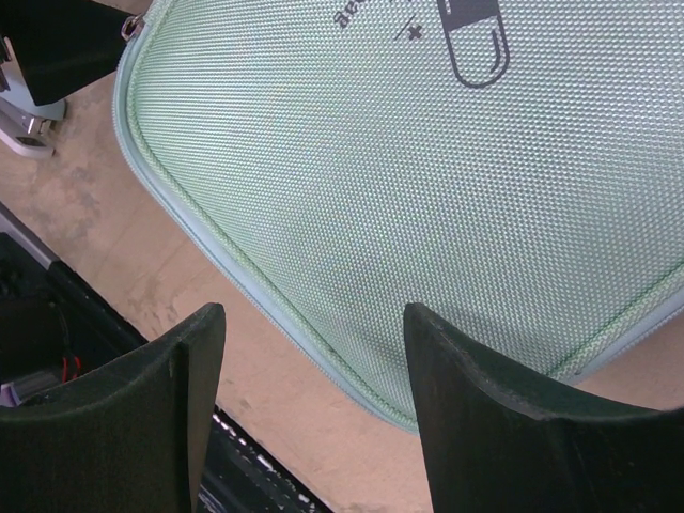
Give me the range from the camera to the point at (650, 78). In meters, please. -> 0.133
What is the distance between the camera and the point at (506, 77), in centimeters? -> 14.7
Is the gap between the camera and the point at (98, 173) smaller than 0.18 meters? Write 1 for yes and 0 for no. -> 0
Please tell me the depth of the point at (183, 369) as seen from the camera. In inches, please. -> 3.9
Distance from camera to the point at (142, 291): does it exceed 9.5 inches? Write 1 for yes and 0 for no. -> 1
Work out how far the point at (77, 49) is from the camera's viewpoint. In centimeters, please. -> 21.9
